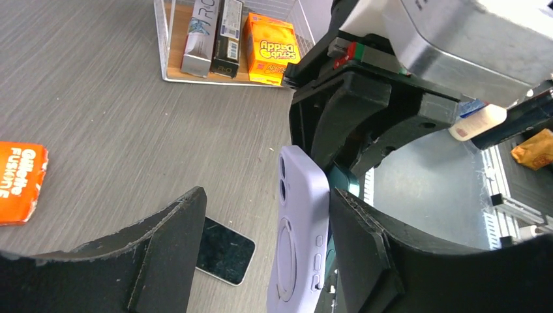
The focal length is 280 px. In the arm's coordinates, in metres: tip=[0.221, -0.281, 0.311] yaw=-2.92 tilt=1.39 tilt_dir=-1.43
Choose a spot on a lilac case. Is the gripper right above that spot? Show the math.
Lilac case: at (300, 228)
Where the gripper would land: (194, 266)
Gap right in the picture ≈ 0.024 m
Gap up in the picture ≈ -0.014 m (measured in the arm's xy plane; from this camera angle, the point appears above the landing spot)
Picture right, in the arm's axes = (cos(yaw), sin(yaw)) = (cos(-2.92), sin(-2.92)) = (-0.976, -0.220)
Picture up, in the arm's axes = (-sin(yaw), cos(yaw)) = (0.220, -0.976)
Move = gap right * picture right + gap up * picture up = 0.024 * (-0.976, -0.220) + (-0.014) * (0.220, -0.976) = (-0.027, 0.008) m
New position = tip + move = (0.221, -0.281) + (-0.027, 0.008) = (0.194, -0.273) m
Length of the move = sqrt((-0.027)^2 + 0.008^2) = 0.028 m
Lined up (within 0.02 m)? 0.028 >= 0.02, so no
